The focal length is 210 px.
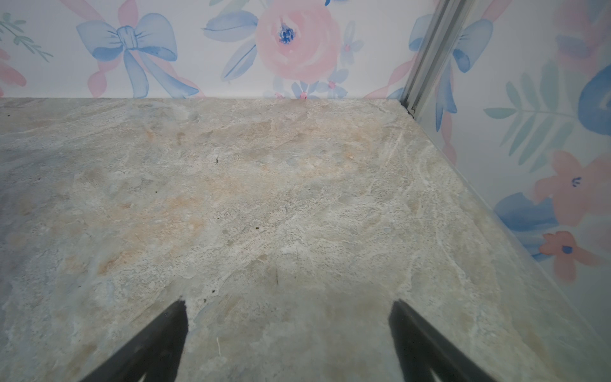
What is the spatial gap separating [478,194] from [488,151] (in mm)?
59

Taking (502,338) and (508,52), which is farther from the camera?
(508,52)

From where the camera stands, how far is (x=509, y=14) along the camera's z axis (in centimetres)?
27.2

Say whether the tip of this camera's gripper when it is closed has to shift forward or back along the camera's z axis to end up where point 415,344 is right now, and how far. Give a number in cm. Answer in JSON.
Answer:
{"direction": "back", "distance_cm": 1.8}

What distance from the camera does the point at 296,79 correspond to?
1.294 ft

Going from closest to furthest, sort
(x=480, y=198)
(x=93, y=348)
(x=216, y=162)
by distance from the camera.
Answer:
1. (x=93, y=348)
2. (x=216, y=162)
3. (x=480, y=198)

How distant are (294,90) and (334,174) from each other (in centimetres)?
21.7

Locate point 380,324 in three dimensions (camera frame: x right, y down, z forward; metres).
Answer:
(0.067, 0.096, 0.162)

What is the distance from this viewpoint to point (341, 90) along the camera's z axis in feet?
1.358

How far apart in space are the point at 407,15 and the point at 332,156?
27.1 centimetres

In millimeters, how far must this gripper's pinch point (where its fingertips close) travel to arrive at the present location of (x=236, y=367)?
86

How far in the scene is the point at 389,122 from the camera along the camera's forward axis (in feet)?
1.147

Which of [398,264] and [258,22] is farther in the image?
[258,22]

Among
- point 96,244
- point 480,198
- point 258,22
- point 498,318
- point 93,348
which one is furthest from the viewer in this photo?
point 258,22

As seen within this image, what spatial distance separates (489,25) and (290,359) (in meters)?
0.445

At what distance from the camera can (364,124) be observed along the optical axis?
0.342m

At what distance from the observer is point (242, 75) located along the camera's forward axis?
383 millimetres

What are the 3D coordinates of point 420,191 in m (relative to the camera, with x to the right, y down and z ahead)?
(0.151, 0.002, 0.251)

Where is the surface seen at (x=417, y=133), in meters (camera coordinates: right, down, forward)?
(0.194, -0.081, 0.330)

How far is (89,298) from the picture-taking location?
166 millimetres

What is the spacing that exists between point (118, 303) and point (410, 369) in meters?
0.197

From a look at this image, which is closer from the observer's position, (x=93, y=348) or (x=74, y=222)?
(x=93, y=348)

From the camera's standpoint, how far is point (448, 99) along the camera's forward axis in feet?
1.192

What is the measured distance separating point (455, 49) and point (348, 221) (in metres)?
0.343

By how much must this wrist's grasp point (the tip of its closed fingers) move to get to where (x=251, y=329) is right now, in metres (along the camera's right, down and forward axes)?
(-0.029, 0.046, 0.063)

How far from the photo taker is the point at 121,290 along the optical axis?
0.171 m

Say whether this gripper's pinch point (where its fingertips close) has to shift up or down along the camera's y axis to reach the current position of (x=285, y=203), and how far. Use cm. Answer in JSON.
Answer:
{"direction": "up", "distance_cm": 3.6}
